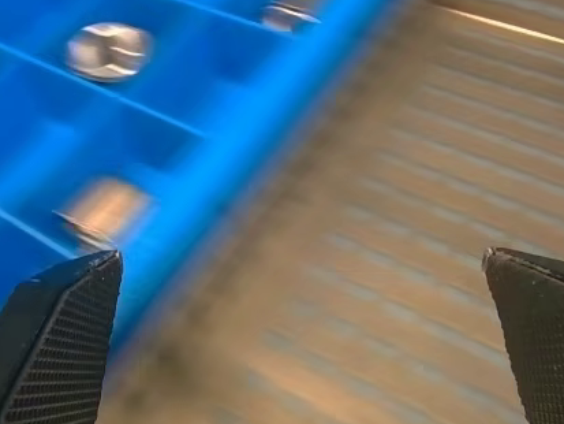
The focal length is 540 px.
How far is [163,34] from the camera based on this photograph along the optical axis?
24.6 centimetres

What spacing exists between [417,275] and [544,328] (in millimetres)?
122

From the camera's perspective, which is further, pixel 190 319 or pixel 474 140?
pixel 474 140

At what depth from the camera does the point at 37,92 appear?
230 millimetres

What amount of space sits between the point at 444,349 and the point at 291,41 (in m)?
0.13

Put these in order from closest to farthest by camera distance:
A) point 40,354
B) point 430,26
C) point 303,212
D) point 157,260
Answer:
point 40,354, point 157,260, point 303,212, point 430,26

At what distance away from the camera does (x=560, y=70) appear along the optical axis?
26.7 centimetres

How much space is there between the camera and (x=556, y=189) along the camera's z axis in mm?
232

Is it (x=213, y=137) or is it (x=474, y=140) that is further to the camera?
(x=474, y=140)

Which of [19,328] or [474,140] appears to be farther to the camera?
[474,140]

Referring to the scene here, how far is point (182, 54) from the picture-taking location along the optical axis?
23.2cm

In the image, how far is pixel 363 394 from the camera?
0.18 metres

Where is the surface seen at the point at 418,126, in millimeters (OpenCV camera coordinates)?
(61, -39, 249)

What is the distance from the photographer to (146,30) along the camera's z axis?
9.82 inches

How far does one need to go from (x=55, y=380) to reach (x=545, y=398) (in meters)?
0.07

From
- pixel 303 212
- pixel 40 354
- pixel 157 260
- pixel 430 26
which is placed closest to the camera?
pixel 40 354

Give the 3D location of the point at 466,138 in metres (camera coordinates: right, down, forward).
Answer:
(0.081, -0.032, 0.246)

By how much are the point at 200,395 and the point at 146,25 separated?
6.65 inches

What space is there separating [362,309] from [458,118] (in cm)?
10.7

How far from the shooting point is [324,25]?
0.708 feet

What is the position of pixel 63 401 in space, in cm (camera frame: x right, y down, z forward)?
(-3.0, 2.6, 7.1)

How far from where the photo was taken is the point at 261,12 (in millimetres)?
266

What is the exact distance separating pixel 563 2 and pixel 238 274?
0.671ft
